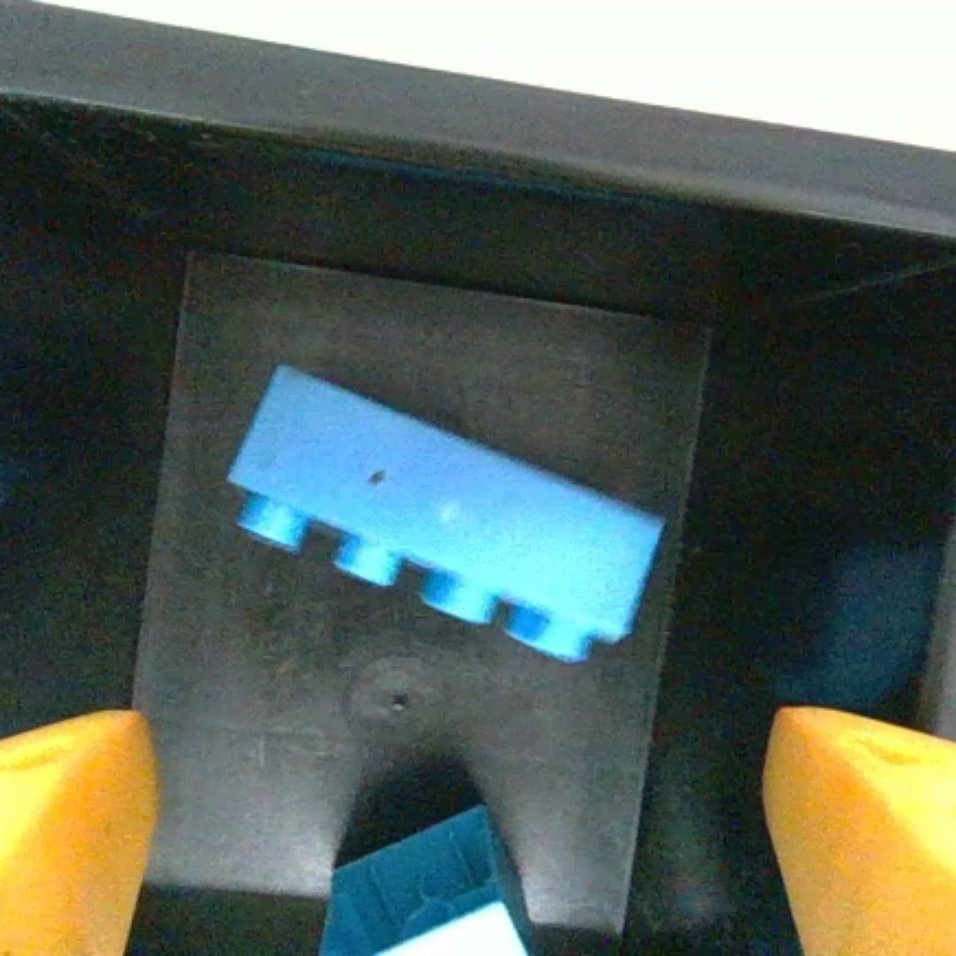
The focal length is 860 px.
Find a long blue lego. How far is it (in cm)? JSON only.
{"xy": [501, 529], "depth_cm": 13.0}
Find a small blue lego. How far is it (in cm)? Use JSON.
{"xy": [444, 891], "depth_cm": 14.2}
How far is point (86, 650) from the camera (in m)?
0.131
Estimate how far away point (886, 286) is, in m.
0.107
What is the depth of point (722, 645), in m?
0.138
